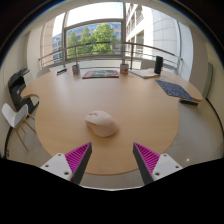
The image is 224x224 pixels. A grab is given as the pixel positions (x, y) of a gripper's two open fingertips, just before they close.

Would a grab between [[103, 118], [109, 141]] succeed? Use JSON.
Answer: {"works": false, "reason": "finger_hits_object"}

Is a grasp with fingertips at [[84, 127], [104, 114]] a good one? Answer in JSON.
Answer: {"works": true}

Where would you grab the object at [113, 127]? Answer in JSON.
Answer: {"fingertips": [[92, 134], [118, 123]]}

